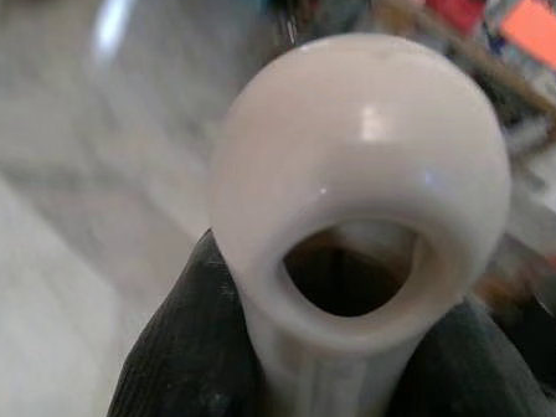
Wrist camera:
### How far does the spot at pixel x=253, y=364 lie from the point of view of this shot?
6.3cm

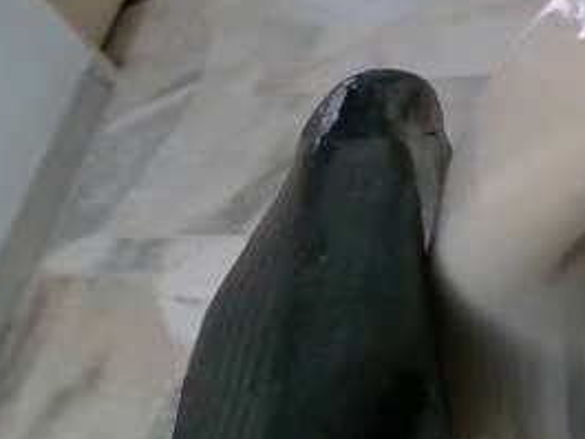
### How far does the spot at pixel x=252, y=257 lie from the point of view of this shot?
6.8cm

